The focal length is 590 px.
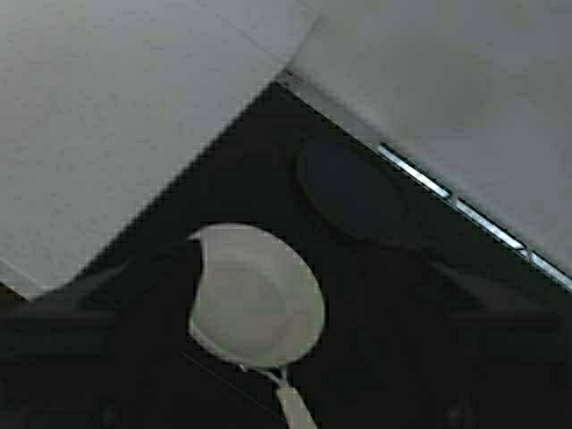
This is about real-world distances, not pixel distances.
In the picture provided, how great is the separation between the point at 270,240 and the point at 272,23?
0.431 m

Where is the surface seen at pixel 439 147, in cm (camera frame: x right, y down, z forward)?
(24.5, -13.6, 96.0)

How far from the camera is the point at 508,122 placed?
90.4 cm

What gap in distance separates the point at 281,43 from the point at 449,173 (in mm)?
344

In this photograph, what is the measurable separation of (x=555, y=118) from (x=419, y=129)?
199mm

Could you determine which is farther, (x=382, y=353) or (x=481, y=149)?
(x=481, y=149)

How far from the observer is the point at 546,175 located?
0.934m

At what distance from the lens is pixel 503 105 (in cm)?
89.0

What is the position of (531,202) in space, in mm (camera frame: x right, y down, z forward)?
(398, -48, 968)

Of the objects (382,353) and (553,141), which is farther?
(553,141)

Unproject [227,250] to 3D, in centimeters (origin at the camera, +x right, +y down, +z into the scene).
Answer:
(-6.4, 2.0, 63.5)

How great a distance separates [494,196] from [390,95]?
24.3 cm

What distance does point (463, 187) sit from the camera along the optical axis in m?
0.986

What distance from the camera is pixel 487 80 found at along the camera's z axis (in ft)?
2.878

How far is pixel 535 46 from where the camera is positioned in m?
0.830

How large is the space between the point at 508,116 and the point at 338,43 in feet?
0.922

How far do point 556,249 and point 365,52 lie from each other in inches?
18.01

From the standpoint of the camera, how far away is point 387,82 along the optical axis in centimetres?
92.6

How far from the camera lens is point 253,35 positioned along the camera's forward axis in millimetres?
944

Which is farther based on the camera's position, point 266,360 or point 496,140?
point 496,140

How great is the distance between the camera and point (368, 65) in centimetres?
91.9
